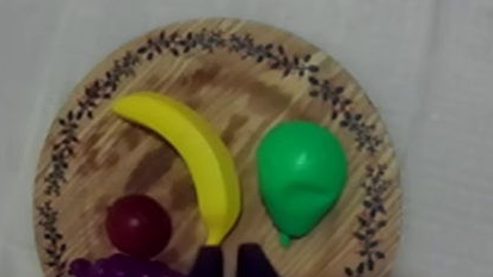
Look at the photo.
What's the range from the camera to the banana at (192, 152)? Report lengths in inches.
The range from the camera to the banana at (192, 152) is 14.1 inches.
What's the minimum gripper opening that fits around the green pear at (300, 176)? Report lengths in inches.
The width across the green pear at (300, 176) works out to 2.7 inches.
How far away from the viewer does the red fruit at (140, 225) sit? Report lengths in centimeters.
The red fruit at (140, 225) lies at roughly 35.7 centimeters from the camera.
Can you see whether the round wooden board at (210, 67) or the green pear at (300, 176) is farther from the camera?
When the round wooden board at (210, 67) and the green pear at (300, 176) are compared by camera distance, the farther is the round wooden board.
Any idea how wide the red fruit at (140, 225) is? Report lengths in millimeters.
For the red fruit at (140, 225), the width is 55 millimeters.
